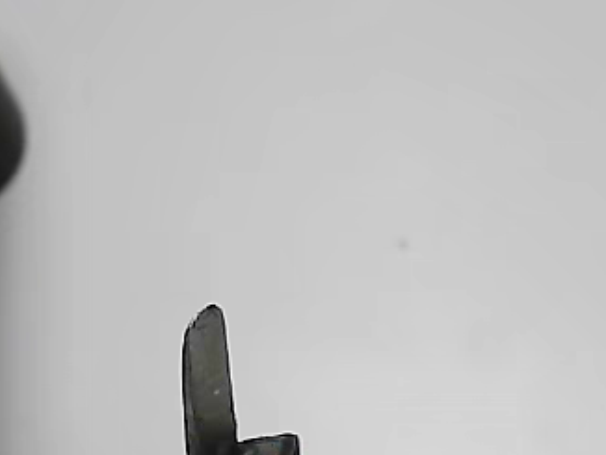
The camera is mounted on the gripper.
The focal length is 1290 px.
The depth at pixel 311,80 is 333mm.
Pixel 311,179 appears at a camera distance of 320mm.
The estimated distance from pixel 158,160 to pixel 311,80 is 45mm.
The range from the camera to pixel 324,251 is 311mm.
From the viewpoint of this photo, pixel 158,160 is 328mm away.
The 3D distance between pixel 344,82 and pixel 328,316 comes to 65mm.
Pixel 328,316 has a depth from the camera of 304mm.
